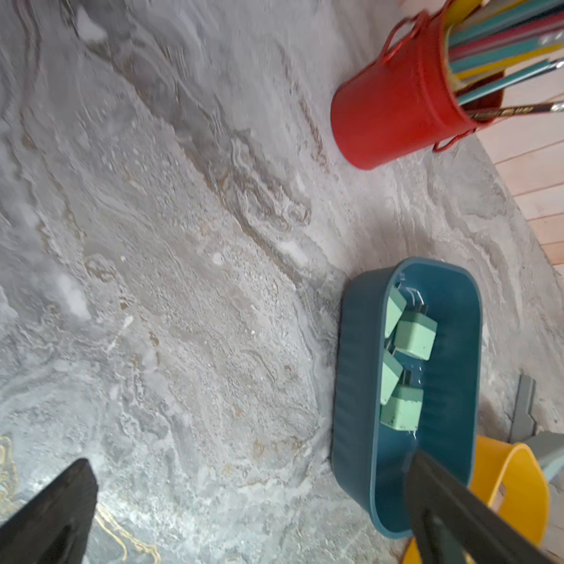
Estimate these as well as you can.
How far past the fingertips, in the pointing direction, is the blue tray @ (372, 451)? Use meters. 0.118
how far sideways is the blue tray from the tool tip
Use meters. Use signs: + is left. -0.103
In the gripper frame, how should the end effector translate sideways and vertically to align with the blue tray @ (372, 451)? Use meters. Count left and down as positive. [-0.103, 0.150]
